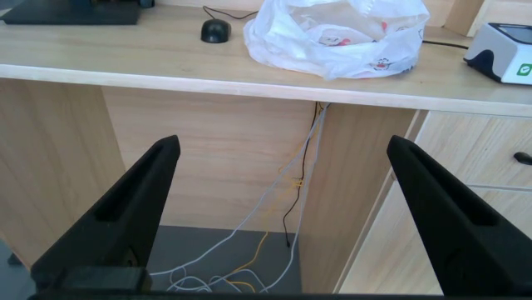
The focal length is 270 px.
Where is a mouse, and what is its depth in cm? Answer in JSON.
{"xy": [215, 32], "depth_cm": 49.6}
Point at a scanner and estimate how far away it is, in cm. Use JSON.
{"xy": [503, 50], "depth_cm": 41.3}
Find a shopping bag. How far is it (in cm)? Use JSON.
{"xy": [341, 37], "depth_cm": 50.3}
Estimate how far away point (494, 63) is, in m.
0.43
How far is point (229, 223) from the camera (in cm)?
127.9
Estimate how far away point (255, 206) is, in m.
1.19
